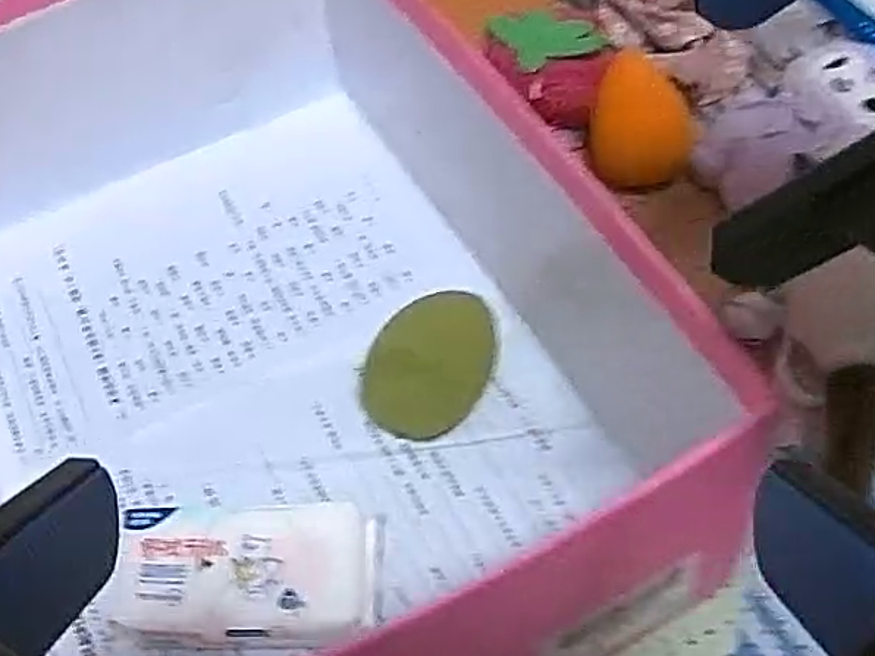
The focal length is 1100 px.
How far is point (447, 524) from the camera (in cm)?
34.5
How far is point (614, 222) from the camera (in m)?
0.284
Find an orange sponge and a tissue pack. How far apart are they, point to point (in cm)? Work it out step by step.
Orange sponge: at (637, 119), depth: about 42.0 cm
Tissue pack: at (248, 576), depth: about 31.5 cm
Offset in the image plane: about 19.9 cm
Depth offset = 42.0 - 31.5 = 10.5 cm
Total distance = sqrt(offset in the image plane^2 + depth offset^2) = sqrt(19.9^2 + 10.5^2) = 22.5 cm
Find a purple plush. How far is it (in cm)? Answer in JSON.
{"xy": [809, 113], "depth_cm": 40.8}
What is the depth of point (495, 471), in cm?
35.6
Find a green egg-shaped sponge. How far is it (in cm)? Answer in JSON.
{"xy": [432, 364], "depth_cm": 38.2}
